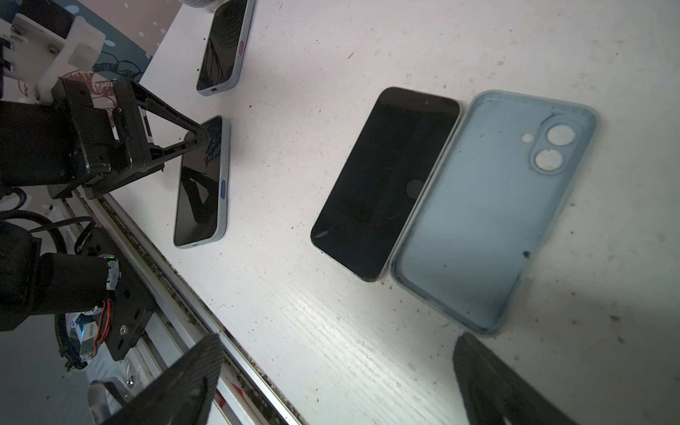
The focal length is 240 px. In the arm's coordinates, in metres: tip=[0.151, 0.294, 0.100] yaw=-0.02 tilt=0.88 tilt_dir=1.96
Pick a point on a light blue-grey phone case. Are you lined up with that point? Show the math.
Light blue-grey phone case: pixel (494, 195)
Where the gripper would land if lowered straight down: (390, 321)
Error right in the picture ≈ 0.077 m
Error up in the picture ≈ 0.077 m
Picture right, in the arm's axes = (cos(yaw), sin(yaw)) = (cos(-0.02), sin(-0.02)) = (1.000, -0.020)
Picture up, in the arm's axes = (-sin(yaw), cos(yaw)) = (0.020, 1.000)
Move = error right * picture right + error up * picture up = 0.077 * (1.000, -0.020) + 0.077 * (0.020, 1.000) = (0.079, 0.075) m
Goal = tip + move = (0.151, 0.294) + (0.079, 0.075) = (0.230, 0.369) m
Length of the move = sqrt(0.079^2 + 0.075^2) = 0.109 m
Lined up (within 0.02 m)? 0.109 >= 0.02, so no
